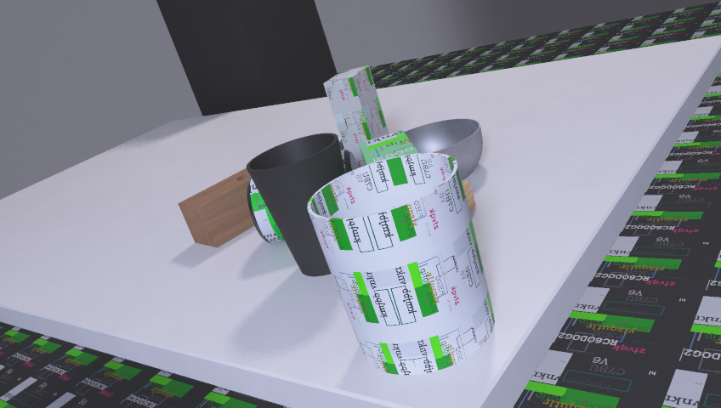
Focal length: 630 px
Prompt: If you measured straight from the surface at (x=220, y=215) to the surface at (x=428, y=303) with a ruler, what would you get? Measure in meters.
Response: 0.393 m

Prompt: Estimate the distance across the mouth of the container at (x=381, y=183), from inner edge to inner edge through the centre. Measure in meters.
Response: 0.093 m

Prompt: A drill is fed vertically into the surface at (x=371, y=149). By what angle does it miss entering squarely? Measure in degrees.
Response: 0°

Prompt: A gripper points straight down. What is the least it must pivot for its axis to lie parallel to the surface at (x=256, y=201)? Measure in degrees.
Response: 33°

